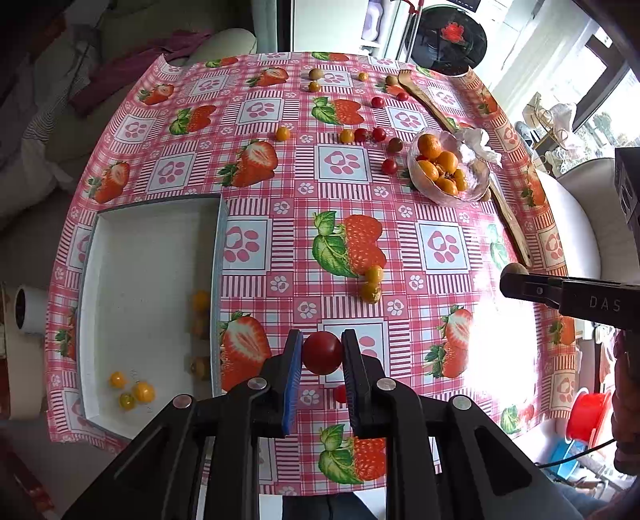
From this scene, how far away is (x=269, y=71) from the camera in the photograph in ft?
1.223

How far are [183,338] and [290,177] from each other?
9.25 inches

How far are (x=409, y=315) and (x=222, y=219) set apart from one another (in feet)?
0.775

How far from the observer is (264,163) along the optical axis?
0.305m

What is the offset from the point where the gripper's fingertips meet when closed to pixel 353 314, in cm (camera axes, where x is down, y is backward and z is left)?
(1.0, -13.2, -3.4)

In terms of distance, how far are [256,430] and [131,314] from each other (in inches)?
10.79

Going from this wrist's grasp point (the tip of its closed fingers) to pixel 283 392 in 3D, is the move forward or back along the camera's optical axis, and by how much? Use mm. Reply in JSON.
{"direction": "back", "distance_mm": 55}

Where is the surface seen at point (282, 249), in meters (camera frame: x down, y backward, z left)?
(-0.027, -0.276, 0.045)

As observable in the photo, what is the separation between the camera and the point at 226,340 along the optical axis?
0.245m

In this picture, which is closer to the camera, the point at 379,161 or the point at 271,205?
the point at 271,205

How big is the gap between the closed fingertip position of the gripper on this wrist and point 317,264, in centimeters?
15.1

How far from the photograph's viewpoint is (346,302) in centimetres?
26.5

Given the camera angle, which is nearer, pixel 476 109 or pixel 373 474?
pixel 373 474

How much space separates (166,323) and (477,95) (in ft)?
2.451

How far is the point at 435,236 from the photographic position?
0.297m

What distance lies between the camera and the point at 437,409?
68 millimetres

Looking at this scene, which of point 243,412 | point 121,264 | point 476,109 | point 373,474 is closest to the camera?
point 243,412

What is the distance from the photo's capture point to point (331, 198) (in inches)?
11.74

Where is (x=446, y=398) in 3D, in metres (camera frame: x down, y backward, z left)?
(0.150, -0.242, -0.148)

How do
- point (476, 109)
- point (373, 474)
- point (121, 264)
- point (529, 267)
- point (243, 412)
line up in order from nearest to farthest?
point (243, 412) < point (373, 474) < point (121, 264) < point (529, 267) < point (476, 109)

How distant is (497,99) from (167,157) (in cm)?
65.6

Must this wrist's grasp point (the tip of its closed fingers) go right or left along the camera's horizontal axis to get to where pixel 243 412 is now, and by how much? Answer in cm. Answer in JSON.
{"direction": "left", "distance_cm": 2.4}

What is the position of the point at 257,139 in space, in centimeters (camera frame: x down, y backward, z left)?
(-19.5, -31.5, 9.6)

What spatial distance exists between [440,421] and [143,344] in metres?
0.300

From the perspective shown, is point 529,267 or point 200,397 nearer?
point 200,397

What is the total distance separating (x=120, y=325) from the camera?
0.752ft

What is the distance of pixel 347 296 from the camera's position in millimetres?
267
